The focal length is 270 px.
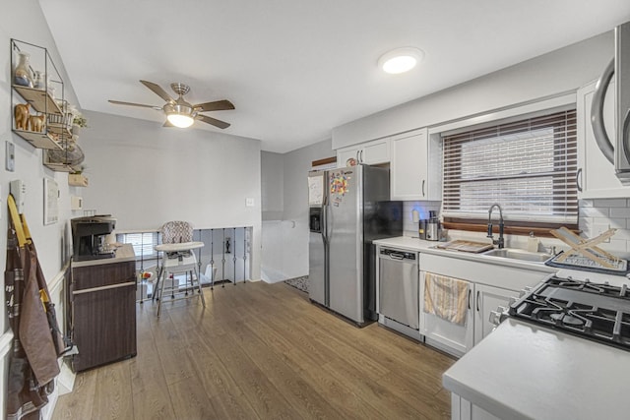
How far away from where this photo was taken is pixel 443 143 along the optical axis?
2.85 meters

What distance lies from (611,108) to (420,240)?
1.70 metres

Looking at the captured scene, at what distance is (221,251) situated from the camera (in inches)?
186

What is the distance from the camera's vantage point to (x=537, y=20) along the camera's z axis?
1640 millimetres

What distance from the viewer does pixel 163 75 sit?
2299 millimetres

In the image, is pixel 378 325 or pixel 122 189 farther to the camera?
pixel 122 189

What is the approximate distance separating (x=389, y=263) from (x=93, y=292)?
101 inches

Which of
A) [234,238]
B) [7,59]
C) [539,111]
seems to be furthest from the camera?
[234,238]

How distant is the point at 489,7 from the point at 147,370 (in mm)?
3402

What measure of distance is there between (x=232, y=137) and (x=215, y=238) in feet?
5.73

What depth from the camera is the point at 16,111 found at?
3.93 ft

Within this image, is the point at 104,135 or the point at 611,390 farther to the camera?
the point at 104,135

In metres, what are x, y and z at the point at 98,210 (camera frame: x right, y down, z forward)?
(-2.64, 0.00, 3.30)

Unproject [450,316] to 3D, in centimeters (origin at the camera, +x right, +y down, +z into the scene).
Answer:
(112, 88, 223)

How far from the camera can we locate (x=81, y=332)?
2072 mm

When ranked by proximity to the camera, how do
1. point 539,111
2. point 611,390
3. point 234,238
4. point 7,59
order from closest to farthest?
point 611,390 → point 7,59 → point 539,111 → point 234,238

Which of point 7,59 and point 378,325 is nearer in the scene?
point 7,59

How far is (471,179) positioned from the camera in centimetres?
266

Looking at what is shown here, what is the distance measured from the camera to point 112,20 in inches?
64.9

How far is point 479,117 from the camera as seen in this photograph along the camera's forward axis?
2.39 metres

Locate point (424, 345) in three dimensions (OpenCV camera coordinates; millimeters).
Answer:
(1003, 1242, 2463)

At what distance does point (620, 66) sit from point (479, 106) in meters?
2.09

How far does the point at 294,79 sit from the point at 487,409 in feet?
8.12
